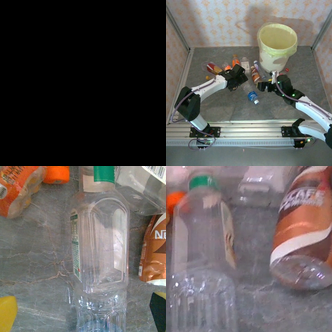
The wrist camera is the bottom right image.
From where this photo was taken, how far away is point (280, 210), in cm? 27.7 centimeters.
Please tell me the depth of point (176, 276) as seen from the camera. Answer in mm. 269 millimeters.
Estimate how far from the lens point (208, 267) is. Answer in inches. 10.2 inches.
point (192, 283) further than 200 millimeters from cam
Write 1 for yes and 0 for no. 1
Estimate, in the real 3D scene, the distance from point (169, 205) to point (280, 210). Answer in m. 0.156 meters.
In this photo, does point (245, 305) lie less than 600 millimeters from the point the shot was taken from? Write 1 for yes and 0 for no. 1
